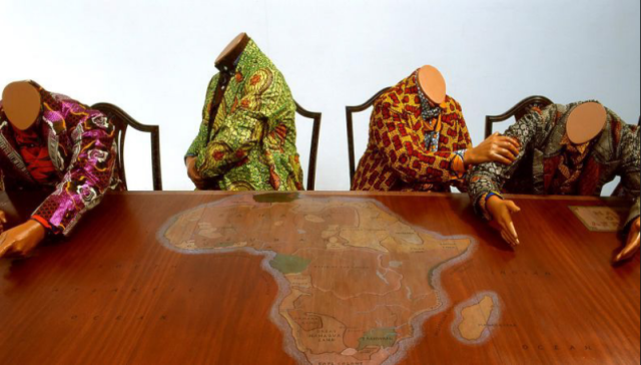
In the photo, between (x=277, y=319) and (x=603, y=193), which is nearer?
(x=277, y=319)

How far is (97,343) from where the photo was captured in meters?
1.06

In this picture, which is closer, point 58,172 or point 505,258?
point 505,258

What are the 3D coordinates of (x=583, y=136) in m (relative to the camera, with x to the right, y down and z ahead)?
(0.84, -0.15, 1.54)

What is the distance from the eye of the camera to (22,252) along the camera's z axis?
52.6 inches

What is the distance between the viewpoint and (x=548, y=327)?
1.10 metres

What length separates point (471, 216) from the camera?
1.57 metres

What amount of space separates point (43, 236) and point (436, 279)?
1.11m

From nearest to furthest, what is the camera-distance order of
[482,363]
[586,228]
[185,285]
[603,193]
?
[482,363], [185,285], [586,228], [603,193]

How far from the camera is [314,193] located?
174cm

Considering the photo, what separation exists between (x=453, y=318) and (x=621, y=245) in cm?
62

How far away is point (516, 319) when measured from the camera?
1120 mm

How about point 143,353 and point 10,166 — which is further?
point 10,166

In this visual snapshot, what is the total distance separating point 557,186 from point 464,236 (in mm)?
524

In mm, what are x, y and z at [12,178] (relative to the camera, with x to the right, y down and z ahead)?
(-1113, -13, 1747)

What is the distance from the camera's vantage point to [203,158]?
6.39 ft

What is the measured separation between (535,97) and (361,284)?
1374 millimetres

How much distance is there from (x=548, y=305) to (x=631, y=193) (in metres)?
0.45

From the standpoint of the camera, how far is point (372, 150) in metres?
1.97

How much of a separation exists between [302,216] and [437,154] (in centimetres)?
55

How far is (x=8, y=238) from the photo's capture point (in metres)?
1.32

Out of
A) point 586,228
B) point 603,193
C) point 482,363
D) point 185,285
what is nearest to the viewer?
point 482,363

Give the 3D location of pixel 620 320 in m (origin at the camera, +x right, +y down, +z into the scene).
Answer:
(0.69, 0.31, 1.10)
